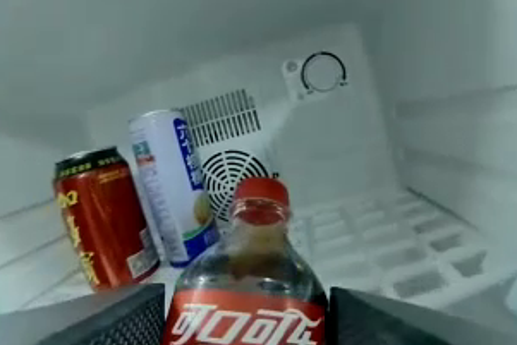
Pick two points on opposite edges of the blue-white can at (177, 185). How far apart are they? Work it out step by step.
Actual size ~ 5.2 cm
Edge pixels: (142, 196), (201, 179)
Apparent size = sqrt((201 - 142)**2 + (196 - 179)**2) = 61 px
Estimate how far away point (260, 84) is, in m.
0.27
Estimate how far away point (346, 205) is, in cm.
25.8
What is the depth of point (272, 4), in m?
0.19
